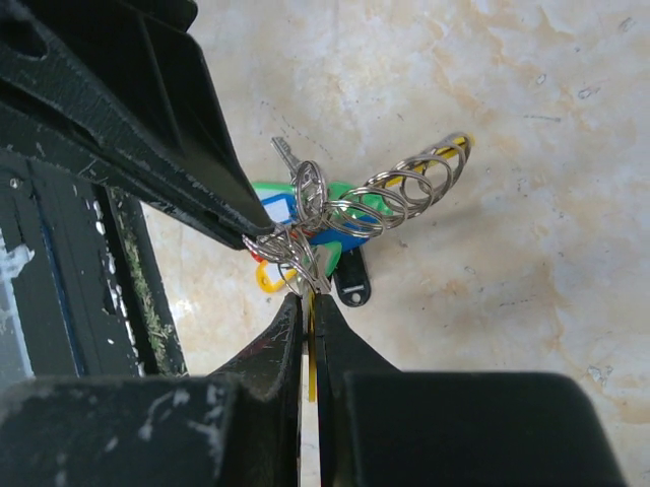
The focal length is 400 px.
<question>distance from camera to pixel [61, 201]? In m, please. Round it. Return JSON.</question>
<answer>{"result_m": 0.34}</answer>
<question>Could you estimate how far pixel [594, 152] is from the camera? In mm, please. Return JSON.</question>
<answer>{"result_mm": 214}</answer>
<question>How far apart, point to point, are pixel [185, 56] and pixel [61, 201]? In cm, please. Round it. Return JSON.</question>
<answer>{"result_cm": 27}</answer>
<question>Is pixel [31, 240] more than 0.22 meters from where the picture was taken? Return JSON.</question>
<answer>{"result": true}</answer>
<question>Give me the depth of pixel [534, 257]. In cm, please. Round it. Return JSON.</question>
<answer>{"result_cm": 23}</answer>
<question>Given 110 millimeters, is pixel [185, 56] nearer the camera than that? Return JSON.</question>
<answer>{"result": false}</answer>
